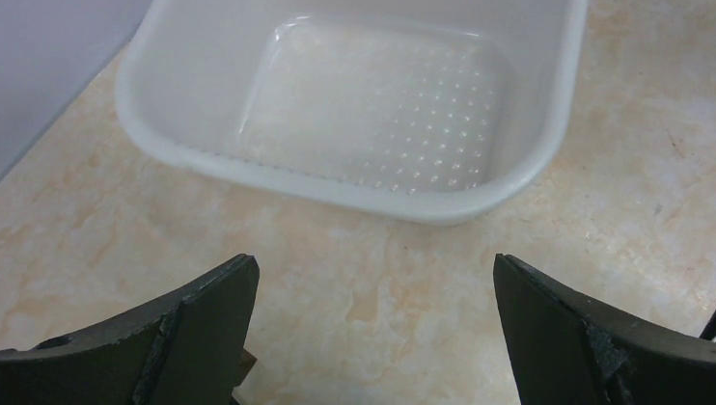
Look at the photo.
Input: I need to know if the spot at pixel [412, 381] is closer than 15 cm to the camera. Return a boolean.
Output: False
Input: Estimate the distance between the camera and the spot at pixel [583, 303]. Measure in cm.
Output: 9.5 cm.
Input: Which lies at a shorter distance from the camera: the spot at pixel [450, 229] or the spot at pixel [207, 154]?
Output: The spot at pixel [207, 154].
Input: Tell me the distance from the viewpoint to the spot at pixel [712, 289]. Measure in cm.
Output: 33.7 cm.
